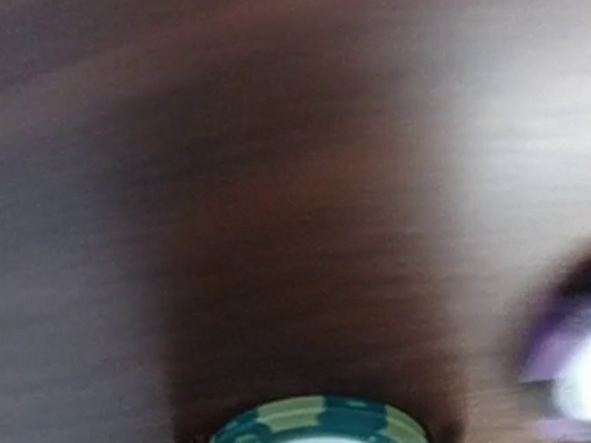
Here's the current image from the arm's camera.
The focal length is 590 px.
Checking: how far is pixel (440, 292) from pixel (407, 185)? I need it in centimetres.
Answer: 1.8
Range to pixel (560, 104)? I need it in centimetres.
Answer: 6.5
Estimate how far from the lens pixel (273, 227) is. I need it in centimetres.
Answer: 7.3
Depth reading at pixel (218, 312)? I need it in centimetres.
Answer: 8.0
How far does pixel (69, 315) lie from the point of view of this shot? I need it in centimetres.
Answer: 8.0
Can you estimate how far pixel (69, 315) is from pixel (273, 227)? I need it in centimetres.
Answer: 3.3
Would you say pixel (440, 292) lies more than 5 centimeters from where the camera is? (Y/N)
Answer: Y
